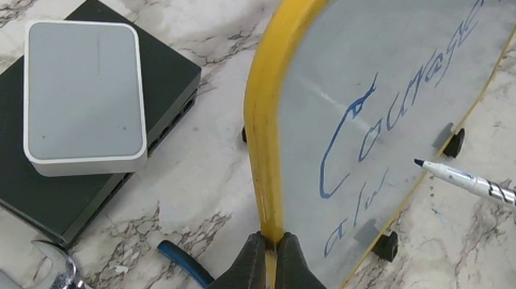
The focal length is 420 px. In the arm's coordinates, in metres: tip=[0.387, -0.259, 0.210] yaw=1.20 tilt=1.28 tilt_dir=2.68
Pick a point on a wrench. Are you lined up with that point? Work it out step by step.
Wrench: at (40, 288)
Going straight down, the gripper lands at: (275, 244)
Error right in the picture: about -0.118 m
Error up in the picture: about 0.007 m (measured in the arm's xy plane; from this camera angle, the point appears below the landing spot)
Picture right, in the arm's axes = (cos(yaw), sin(yaw)) = (cos(1.20), sin(1.20)) = (0.362, 0.932)
Picture up, in the arm's axes = (-sin(yaw), cos(yaw)) = (-0.932, 0.362)
Move = error right * picture right + error up * picture up = -0.118 * (0.362, 0.932) + 0.007 * (-0.932, 0.362) = (-0.049, -0.107) m
New position = tip + move = (0.387, -0.259) + (-0.049, -0.107) = (0.338, -0.366) m
Length of the move = sqrt((-0.049)^2 + (-0.107)^2) = 0.118 m
Lined up (within 0.02 m)? 0.118 >= 0.02, so no
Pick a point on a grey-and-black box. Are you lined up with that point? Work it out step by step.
Grey-and-black box: at (82, 102)
Going straight down, the gripper lands at: (275, 244)
Error right in the picture: about -0.100 m
Error up in the picture: about 0.114 m
Picture right, in the arm's axes = (cos(yaw), sin(yaw)) = (cos(1.20), sin(1.20)) = (0.362, 0.932)
Picture up, in the arm's axes = (-sin(yaw), cos(yaw)) = (-0.932, 0.362)
Move = error right * picture right + error up * picture up = -0.100 * (0.362, 0.932) + 0.114 * (-0.932, 0.362) = (-0.142, -0.052) m
New position = tip + move = (0.387, -0.259) + (-0.142, -0.052) = (0.245, -0.311) m
Length of the move = sqrt((-0.142)^2 + (-0.052)^2) = 0.151 m
Lined up (within 0.02 m)? 0.151 >= 0.02, so no
